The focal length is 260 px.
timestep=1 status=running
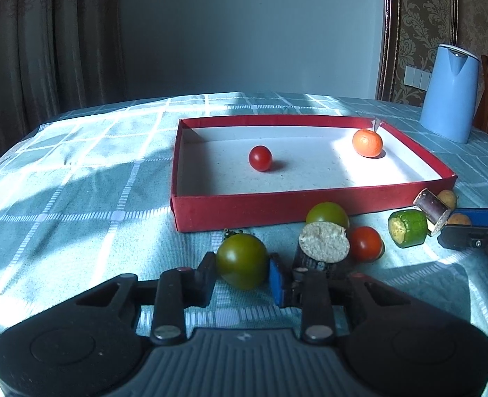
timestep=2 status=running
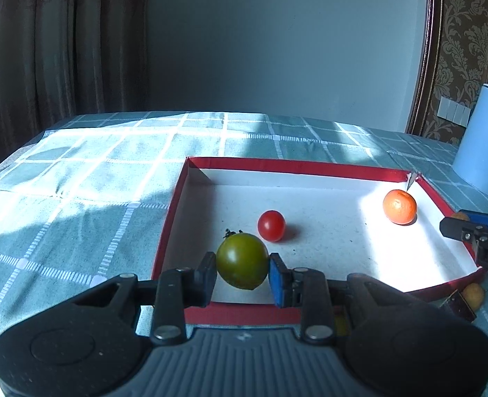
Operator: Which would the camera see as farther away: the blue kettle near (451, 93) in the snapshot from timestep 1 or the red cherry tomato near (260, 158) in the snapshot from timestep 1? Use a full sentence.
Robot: Depth comparison of the blue kettle near (451, 93) in the snapshot from timestep 1 and the red cherry tomato near (260, 158) in the snapshot from timestep 1: the farther is the blue kettle.
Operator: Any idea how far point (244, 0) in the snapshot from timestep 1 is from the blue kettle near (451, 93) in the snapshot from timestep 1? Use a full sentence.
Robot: The distance separating point (244, 0) in the snapshot from timestep 1 and the blue kettle near (451, 93) in the snapshot from timestep 1 is roughly 92.6cm.
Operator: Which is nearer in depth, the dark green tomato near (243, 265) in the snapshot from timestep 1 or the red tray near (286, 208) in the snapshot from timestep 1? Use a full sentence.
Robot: In the depth comparison of the dark green tomato near (243, 265) in the snapshot from timestep 1 and the red tray near (286, 208) in the snapshot from timestep 1, the closer one is the dark green tomato.
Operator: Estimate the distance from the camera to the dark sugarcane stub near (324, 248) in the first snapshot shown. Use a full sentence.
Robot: The estimated depth of the dark sugarcane stub near (324, 248) in the first snapshot shown from the camera is 15.3cm.
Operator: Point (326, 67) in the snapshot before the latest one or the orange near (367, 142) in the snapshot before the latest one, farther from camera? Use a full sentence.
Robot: Out of point (326, 67) in the snapshot before the latest one and the orange near (367, 142) in the snapshot before the latest one, the one further from the camera is point (326, 67) in the snapshot before the latest one.
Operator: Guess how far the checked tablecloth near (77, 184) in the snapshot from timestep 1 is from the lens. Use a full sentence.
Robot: Looking through the camera, the checked tablecloth near (77, 184) in the snapshot from timestep 1 is about 25.7cm away.
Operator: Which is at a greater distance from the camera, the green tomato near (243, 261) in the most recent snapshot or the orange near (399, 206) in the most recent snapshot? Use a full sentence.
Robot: When the green tomato near (243, 261) in the most recent snapshot and the orange near (399, 206) in the most recent snapshot are compared by camera distance, the farther is the orange.
